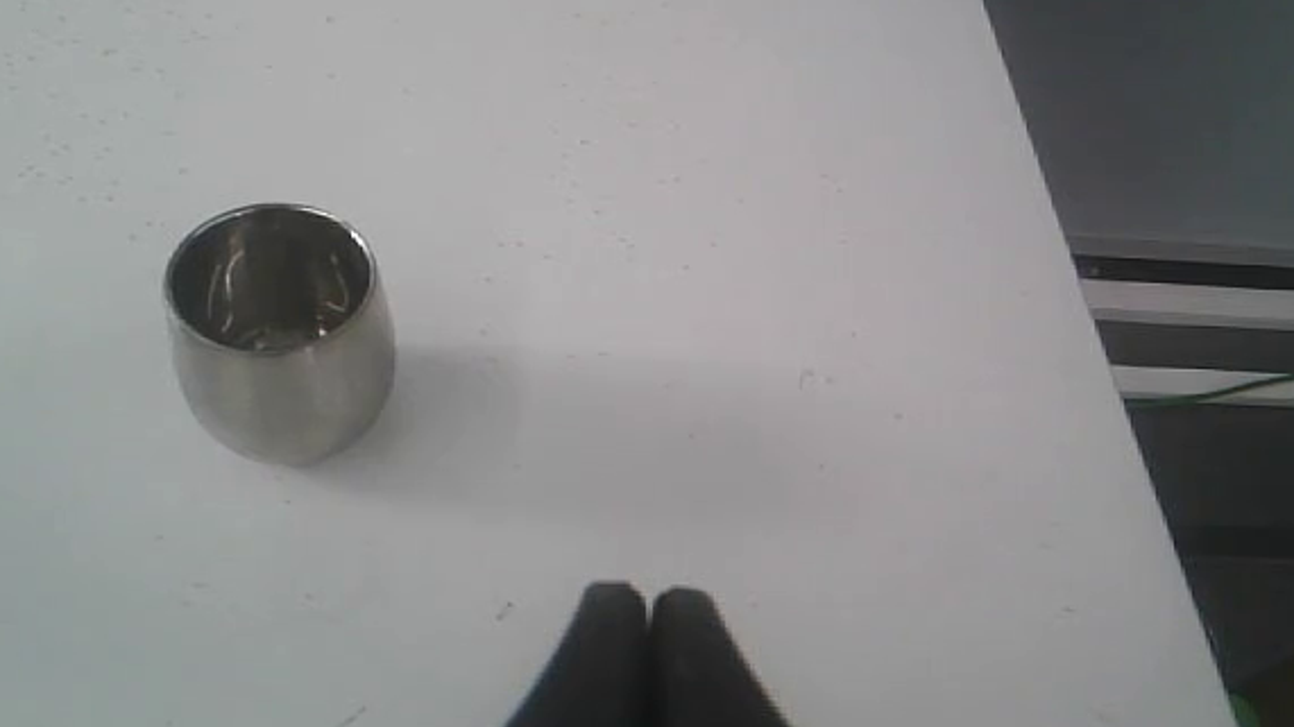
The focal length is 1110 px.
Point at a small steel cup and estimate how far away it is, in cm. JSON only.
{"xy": [282, 263], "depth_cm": 40.5}
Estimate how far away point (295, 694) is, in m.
0.37
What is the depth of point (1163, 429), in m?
1.51
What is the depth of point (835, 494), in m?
0.44
